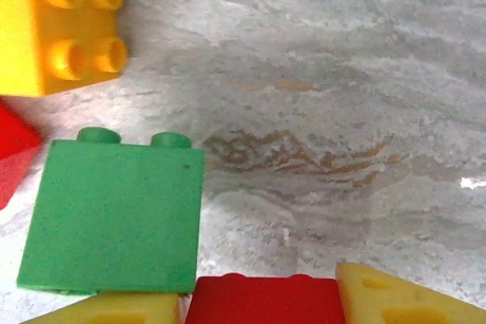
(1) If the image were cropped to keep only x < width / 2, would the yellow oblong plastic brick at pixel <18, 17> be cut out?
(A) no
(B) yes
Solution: (A)
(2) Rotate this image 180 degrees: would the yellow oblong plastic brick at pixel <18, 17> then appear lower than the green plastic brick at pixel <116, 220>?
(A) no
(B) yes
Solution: (B)
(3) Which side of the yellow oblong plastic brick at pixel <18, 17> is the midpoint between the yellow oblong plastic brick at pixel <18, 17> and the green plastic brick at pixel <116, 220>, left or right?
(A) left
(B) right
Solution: (B)
